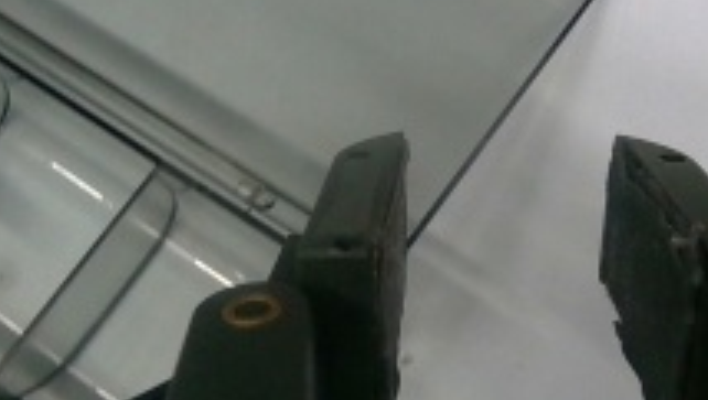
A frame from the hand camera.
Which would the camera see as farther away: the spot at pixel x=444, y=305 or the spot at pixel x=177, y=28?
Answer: The spot at pixel x=177, y=28 is the farther one.
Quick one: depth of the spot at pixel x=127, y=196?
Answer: That's 19.7 cm.
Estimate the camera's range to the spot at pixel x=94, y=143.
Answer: Depth: 20.2 cm.
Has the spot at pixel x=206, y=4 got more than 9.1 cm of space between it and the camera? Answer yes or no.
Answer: yes
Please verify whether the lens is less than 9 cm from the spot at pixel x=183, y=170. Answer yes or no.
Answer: no
